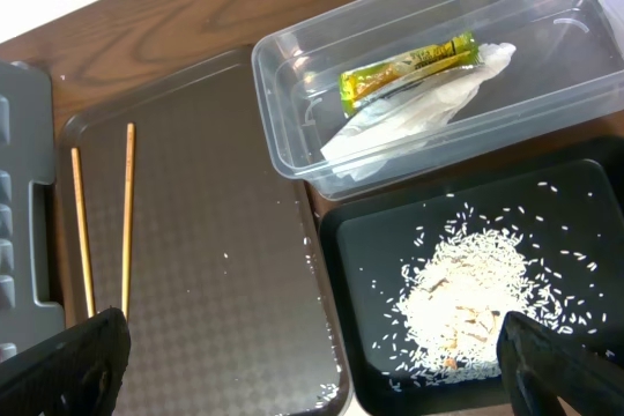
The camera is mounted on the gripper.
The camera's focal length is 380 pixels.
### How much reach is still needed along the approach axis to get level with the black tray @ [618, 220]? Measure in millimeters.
Approximately 217 mm.

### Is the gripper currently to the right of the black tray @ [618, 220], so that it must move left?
No.

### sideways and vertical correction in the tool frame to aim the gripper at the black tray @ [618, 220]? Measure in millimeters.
266 mm right / 73 mm down.

